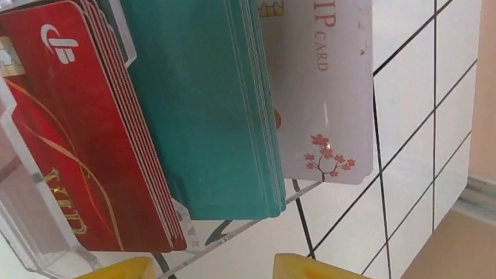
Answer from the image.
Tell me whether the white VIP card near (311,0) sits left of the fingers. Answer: No.
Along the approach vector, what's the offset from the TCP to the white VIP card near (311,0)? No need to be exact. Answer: Looks like 2 in.
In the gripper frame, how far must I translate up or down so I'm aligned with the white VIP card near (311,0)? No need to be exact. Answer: Should be 2 in up.
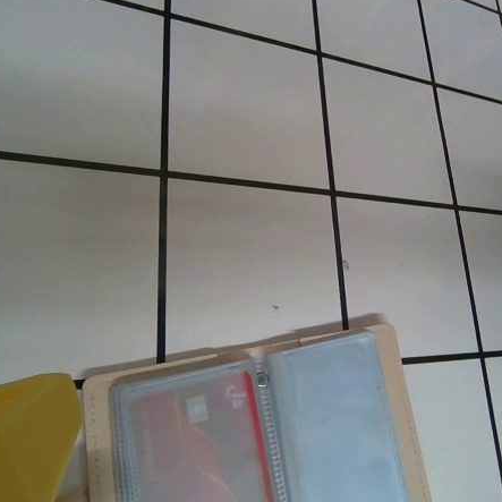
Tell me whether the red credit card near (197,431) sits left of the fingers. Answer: Yes.
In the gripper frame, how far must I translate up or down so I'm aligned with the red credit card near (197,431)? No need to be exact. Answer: Should be 4 in down.
